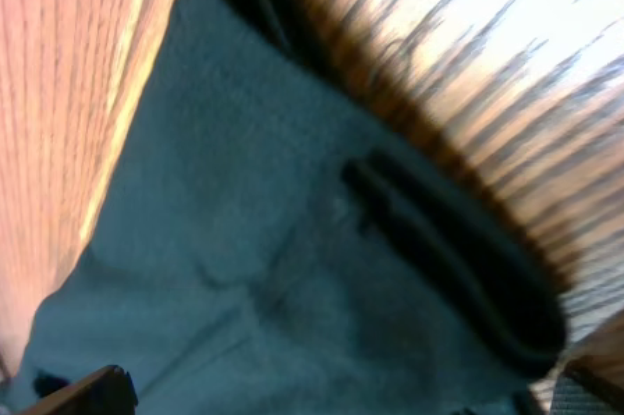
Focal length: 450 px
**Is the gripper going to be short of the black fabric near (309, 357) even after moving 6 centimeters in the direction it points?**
no

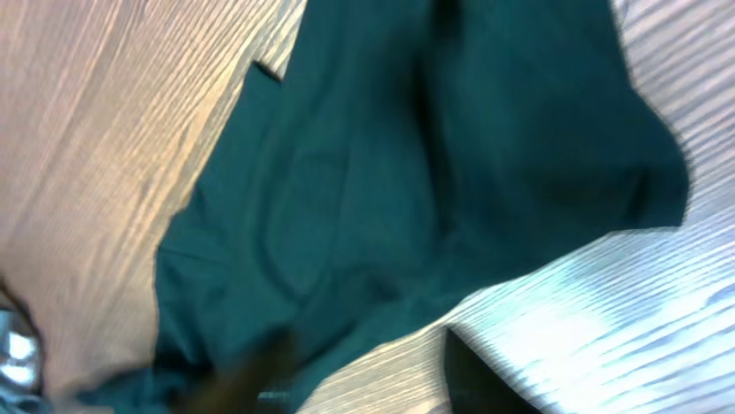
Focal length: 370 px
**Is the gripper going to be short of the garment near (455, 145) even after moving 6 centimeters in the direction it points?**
yes

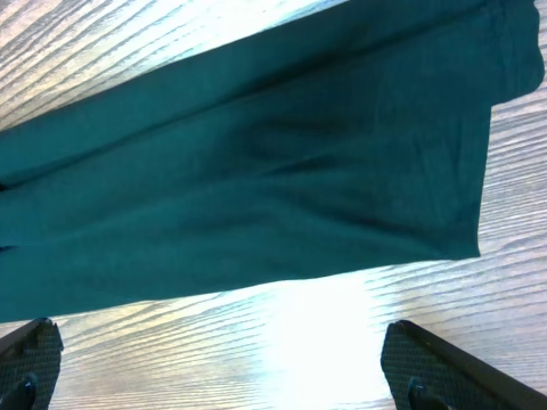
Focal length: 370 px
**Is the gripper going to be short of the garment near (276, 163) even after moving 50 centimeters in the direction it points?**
no

